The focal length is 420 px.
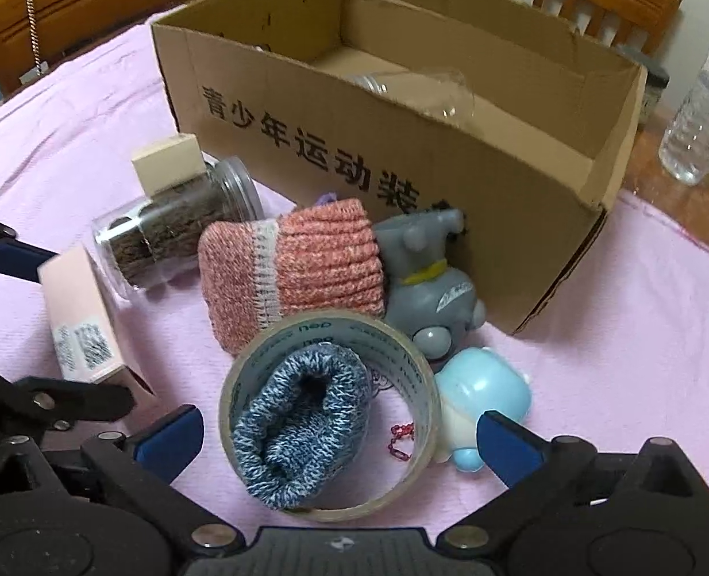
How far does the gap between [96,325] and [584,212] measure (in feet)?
0.659

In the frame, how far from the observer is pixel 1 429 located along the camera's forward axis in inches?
3.66

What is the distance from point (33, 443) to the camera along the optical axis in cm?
7.1

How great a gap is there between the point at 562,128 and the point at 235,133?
0.268 meters

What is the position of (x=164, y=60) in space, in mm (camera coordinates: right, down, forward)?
(-128, -158, 243)

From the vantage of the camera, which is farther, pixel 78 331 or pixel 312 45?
pixel 312 45

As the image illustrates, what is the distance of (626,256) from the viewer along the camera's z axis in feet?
0.886

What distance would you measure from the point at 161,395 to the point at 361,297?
0.112m

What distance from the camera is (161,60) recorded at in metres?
0.245

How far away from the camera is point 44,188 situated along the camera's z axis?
0.276m

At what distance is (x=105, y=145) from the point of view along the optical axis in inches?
11.96

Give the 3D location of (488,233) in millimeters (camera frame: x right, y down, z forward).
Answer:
(61, -25, 187)

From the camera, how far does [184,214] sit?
0.691 ft

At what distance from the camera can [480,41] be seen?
0.318 meters

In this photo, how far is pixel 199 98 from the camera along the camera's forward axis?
0.252 m

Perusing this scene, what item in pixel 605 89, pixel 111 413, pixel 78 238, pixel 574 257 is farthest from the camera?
pixel 605 89

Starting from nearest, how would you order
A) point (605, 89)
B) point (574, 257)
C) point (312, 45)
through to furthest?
1. point (574, 257)
2. point (605, 89)
3. point (312, 45)

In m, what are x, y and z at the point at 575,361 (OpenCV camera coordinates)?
(0.128, 0.041, 0.221)

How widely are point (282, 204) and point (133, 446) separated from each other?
0.204 metres

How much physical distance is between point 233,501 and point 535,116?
0.367 metres

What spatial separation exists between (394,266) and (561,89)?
25.1 cm

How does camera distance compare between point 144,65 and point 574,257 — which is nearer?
point 574,257

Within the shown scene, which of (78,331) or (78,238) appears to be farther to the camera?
(78,238)
